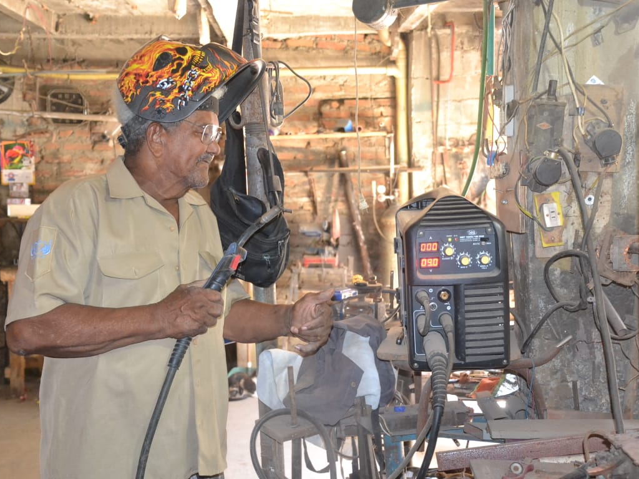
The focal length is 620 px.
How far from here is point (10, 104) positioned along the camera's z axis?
6.03 m

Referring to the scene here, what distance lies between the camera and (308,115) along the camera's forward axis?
19.9 feet

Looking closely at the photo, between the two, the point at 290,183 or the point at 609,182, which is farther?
the point at 290,183

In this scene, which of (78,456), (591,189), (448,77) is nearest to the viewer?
(78,456)

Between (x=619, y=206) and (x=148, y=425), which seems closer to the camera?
(x=148, y=425)

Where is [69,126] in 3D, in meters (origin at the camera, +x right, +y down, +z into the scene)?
(-2.45, -1.11, 6.09)

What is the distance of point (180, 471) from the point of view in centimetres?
157

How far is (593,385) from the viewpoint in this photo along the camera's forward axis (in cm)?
217

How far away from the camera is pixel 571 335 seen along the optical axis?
2.17 meters

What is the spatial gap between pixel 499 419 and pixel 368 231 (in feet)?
14.1

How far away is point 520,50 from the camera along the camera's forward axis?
2.23 meters

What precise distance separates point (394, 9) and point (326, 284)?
3.05m

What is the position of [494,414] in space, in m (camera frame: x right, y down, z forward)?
(0.55, 0.55, 1.94)

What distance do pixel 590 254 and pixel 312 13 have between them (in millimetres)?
4239

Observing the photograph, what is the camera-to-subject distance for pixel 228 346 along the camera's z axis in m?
6.25

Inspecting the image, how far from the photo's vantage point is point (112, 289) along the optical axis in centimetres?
153

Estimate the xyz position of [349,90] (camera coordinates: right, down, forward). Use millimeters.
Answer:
(287, -1442, 6023)

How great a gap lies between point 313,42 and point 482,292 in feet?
15.7

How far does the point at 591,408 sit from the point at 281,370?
1125 millimetres

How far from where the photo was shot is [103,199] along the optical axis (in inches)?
61.8

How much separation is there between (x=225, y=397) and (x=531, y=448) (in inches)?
32.7

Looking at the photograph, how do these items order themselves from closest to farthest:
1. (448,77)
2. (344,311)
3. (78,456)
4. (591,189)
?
(78,456), (591,189), (344,311), (448,77)
